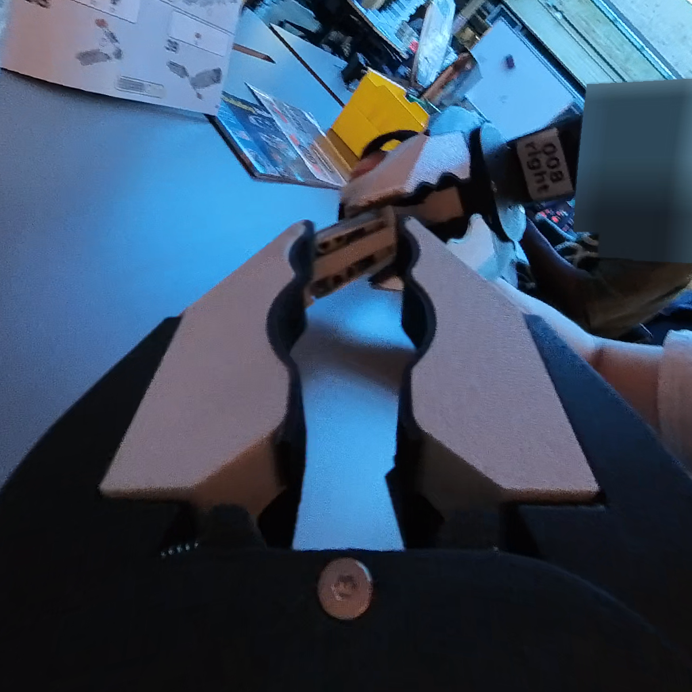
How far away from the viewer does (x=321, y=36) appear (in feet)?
13.321

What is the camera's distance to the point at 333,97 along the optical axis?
2.796 ft

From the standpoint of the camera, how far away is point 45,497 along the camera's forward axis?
2.72 inches

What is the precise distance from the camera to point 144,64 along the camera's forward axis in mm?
300

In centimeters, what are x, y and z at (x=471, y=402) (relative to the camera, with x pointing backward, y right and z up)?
(-7.8, 2.1, -0.8)

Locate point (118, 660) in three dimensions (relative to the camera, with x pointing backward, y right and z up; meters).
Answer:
(-0.052, -0.022, -0.029)

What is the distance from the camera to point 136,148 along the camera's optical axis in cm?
28.9

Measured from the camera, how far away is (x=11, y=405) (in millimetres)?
164

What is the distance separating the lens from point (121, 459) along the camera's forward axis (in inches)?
2.87

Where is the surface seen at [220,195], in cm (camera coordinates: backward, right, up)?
(-33.0, -9.3, 11.6)

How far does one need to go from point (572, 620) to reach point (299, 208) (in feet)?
1.316

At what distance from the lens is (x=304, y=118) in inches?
23.24

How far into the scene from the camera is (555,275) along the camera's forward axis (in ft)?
3.700
